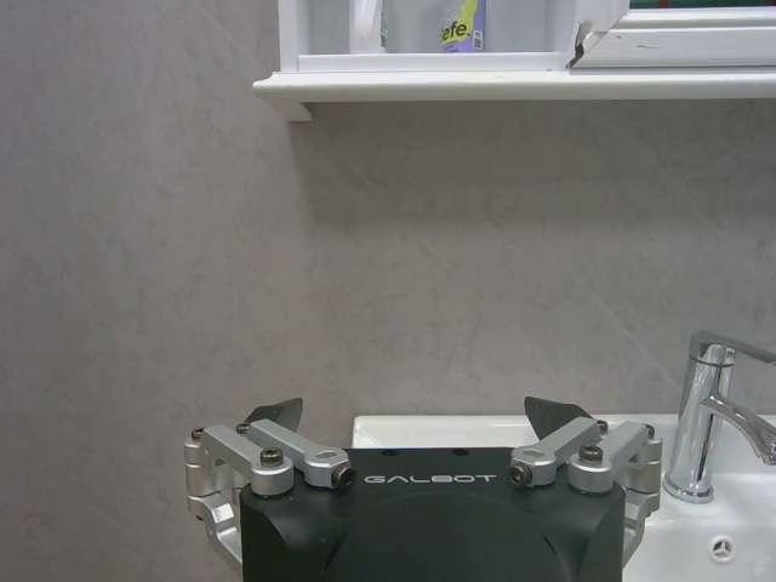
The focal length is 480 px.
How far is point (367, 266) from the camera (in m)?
0.585
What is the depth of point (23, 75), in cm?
56.2
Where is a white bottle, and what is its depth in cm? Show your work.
Location: (372, 41)
Edges: (349, 26), (384, 26)
Size in pixels = 384 - 349 = 35 px
True size ~ 3.5 cm
Depth = focal length * true size / size in pixels = 480 * 3.5 / 35 = 48.0 cm
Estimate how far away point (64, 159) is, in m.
0.576
